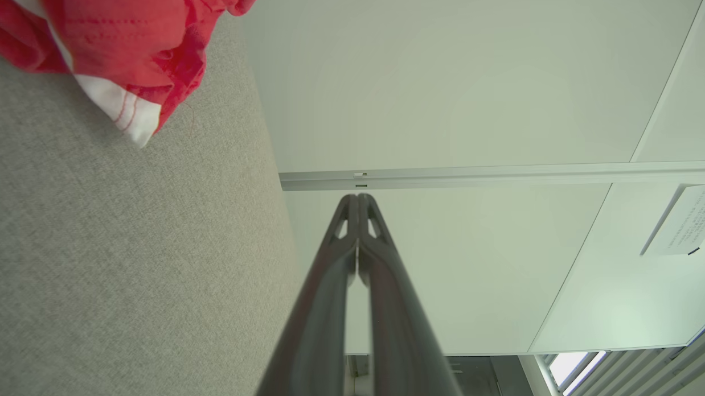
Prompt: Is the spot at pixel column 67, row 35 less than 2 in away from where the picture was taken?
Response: no

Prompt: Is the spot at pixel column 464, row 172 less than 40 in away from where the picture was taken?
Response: yes

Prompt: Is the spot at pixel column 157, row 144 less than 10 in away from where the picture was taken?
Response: yes

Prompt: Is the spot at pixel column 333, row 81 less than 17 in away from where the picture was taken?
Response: no

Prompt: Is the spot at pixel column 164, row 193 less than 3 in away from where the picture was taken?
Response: no

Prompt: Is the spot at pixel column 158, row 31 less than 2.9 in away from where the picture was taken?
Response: no

